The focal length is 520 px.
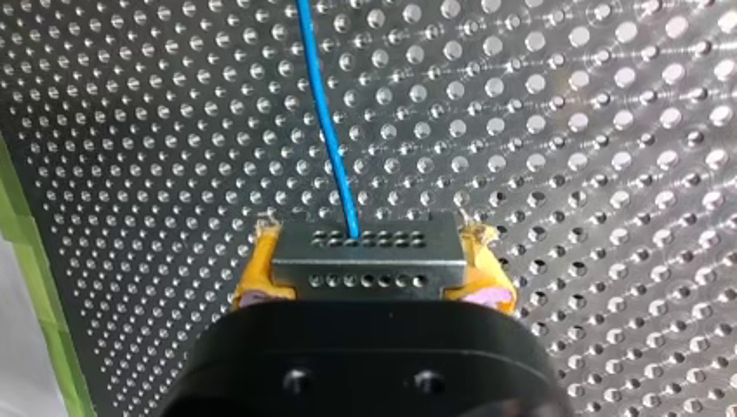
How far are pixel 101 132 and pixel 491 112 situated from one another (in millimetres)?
285

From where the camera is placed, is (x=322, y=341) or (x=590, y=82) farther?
(x=590, y=82)

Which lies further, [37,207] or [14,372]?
[14,372]

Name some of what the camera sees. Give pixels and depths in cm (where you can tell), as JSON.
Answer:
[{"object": "grey connector", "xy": [365, 254], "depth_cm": 11.2}, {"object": "blue cable", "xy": [327, 122]}]

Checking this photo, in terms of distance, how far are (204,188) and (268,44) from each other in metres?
0.114

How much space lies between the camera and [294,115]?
320mm

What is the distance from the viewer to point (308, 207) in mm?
338

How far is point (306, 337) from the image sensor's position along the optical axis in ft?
0.265

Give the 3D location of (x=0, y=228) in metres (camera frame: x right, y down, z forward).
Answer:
(-0.335, 0.005, 0.474)

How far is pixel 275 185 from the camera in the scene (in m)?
0.343

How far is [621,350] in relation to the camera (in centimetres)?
29.1

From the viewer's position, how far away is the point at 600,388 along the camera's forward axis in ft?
0.999

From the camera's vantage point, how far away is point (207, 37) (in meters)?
0.326

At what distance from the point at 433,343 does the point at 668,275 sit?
0.772 feet

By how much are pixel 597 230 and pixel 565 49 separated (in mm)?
92

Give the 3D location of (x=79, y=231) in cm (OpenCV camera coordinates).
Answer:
(-24.1, 0.7, 43.5)

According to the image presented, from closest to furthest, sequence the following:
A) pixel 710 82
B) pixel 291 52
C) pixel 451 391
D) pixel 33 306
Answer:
pixel 451 391
pixel 710 82
pixel 291 52
pixel 33 306

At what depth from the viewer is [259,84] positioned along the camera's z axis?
0.322 meters
